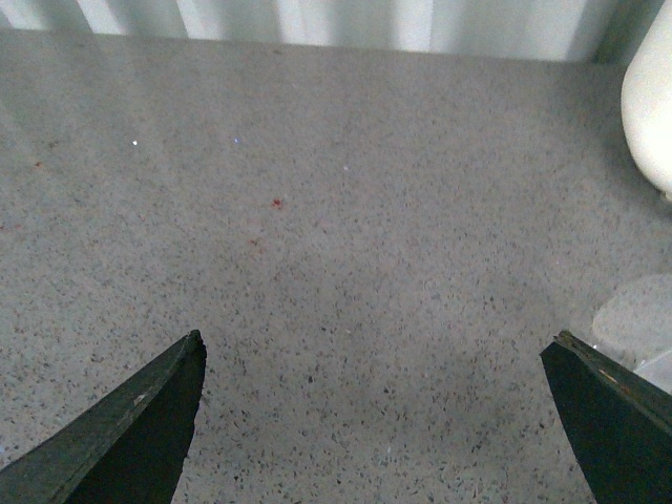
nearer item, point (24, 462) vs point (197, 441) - point (24, 462)
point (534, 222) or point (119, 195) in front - point (534, 222)
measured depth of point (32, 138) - 0.430 m
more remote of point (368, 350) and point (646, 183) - point (646, 183)
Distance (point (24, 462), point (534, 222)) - 0.319 m
